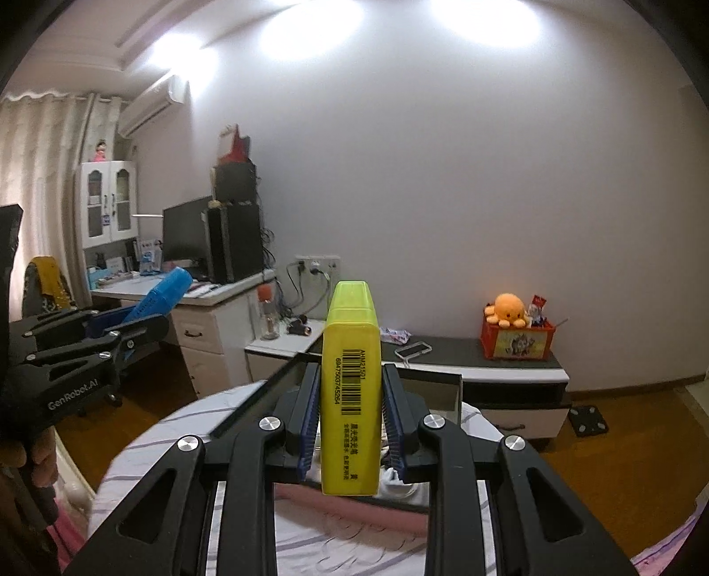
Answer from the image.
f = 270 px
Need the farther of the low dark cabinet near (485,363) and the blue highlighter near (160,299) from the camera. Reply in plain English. The low dark cabinet.
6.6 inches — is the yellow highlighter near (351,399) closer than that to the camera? yes
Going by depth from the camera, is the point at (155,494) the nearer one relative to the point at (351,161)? yes
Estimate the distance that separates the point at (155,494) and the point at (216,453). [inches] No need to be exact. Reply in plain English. Estimated: 1 inch.
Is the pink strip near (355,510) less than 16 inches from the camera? yes
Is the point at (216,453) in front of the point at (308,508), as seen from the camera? yes
